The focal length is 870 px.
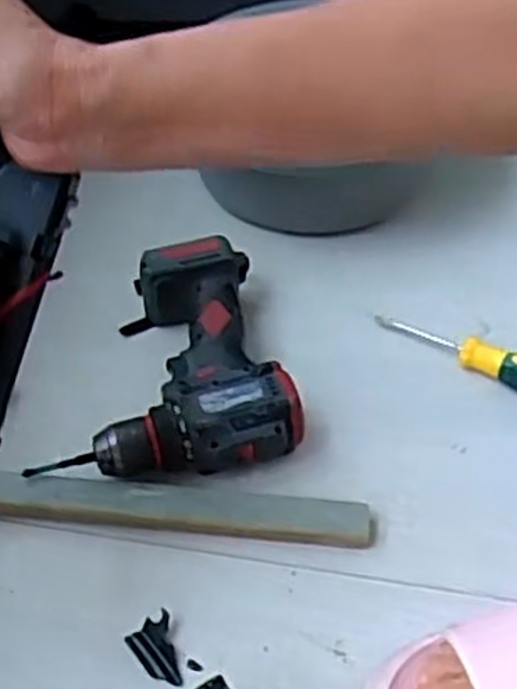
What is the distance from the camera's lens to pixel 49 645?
0.521m

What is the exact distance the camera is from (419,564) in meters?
0.575

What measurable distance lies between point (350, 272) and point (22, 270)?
0.388 m

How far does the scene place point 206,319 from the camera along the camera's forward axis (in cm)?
66.6

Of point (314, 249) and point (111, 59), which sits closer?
point (111, 59)

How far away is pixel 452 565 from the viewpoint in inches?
22.62

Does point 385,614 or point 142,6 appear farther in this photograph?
point 142,6

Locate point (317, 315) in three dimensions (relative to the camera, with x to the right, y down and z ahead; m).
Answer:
(0.046, -0.023, 0.729)

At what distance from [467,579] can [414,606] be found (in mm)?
40

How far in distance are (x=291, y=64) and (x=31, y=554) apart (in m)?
0.368

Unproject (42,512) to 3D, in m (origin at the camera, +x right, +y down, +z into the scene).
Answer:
(-0.150, 0.117, 0.583)

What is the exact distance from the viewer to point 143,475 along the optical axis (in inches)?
23.37

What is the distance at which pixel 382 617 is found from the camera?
547 millimetres

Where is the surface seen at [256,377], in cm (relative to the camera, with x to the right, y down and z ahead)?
(-0.3, 2.4, 61.1)

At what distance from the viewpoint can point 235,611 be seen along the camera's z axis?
1.782 ft

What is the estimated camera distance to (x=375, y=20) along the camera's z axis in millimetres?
347

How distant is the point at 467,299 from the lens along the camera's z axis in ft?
2.450

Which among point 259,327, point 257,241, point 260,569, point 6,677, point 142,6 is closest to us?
point 6,677

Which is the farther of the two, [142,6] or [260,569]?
[142,6]

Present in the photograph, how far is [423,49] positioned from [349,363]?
0.374 meters

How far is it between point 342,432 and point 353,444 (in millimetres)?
14

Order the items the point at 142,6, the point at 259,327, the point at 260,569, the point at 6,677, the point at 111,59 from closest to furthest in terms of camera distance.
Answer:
the point at 111,59
the point at 6,677
the point at 260,569
the point at 259,327
the point at 142,6

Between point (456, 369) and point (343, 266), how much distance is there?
14.1cm
